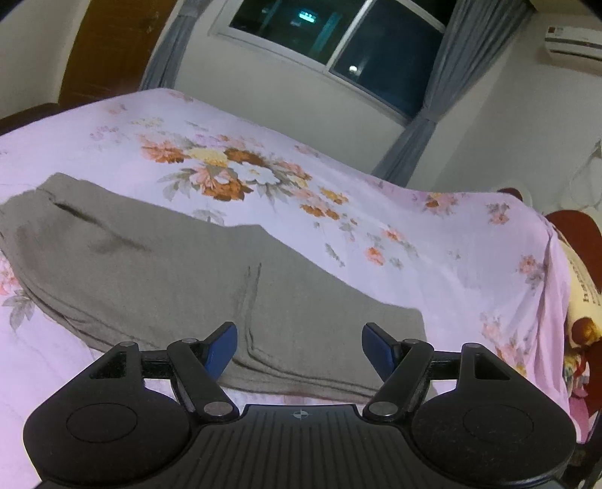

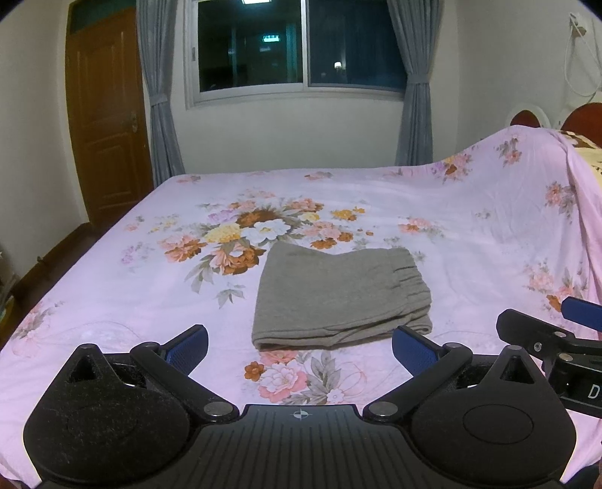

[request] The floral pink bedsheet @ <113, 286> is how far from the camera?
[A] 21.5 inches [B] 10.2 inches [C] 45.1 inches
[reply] [A]
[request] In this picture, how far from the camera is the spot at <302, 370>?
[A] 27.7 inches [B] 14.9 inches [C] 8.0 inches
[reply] [B]
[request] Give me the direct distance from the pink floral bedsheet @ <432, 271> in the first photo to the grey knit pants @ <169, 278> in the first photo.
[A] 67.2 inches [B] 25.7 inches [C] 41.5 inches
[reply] [B]
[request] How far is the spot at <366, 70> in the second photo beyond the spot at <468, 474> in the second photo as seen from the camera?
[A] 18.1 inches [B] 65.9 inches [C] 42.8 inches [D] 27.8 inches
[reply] [B]
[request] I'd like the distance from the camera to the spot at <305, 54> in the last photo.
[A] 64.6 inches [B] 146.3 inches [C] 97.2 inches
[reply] [A]
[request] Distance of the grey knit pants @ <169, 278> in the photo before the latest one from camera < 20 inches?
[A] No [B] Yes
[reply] [B]
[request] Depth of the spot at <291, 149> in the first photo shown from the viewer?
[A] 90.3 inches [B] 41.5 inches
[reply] [B]
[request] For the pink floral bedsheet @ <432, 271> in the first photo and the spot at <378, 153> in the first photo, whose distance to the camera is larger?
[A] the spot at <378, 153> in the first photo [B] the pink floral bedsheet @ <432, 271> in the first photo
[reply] [A]
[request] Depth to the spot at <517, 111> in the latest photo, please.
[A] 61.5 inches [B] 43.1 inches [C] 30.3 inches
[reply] [B]
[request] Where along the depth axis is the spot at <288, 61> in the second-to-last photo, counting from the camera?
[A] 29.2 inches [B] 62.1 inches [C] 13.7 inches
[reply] [B]
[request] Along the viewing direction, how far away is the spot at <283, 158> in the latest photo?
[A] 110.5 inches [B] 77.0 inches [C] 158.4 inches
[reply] [B]
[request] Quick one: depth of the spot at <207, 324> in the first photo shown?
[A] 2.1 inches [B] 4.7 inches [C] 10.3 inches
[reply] [C]
